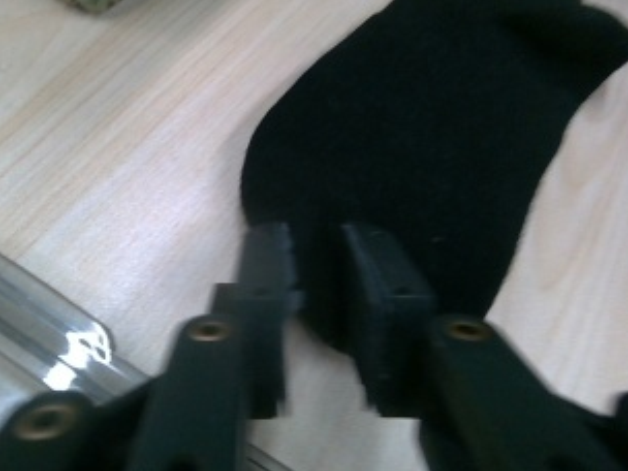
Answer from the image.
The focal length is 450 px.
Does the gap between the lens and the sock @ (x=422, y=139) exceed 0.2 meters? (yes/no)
No.
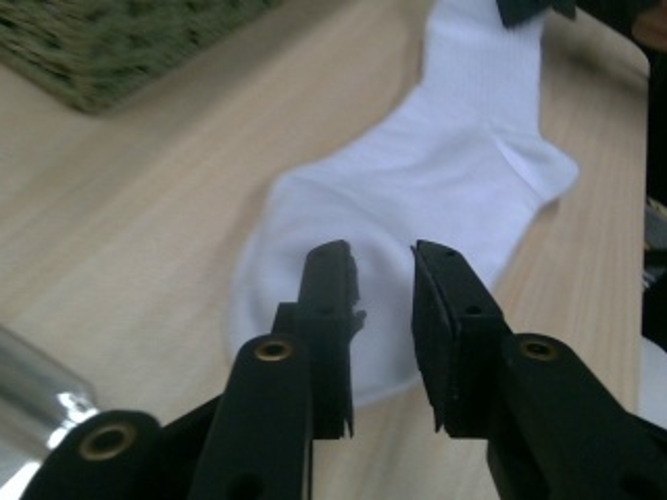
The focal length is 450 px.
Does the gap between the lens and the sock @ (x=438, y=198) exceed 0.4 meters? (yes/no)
No.
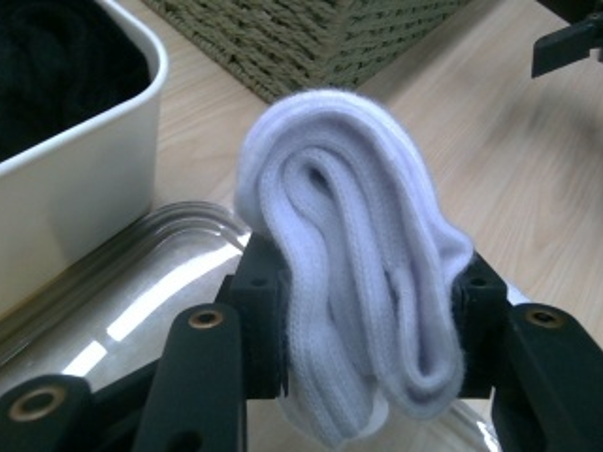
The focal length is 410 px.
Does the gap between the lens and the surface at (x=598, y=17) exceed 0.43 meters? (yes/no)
No.
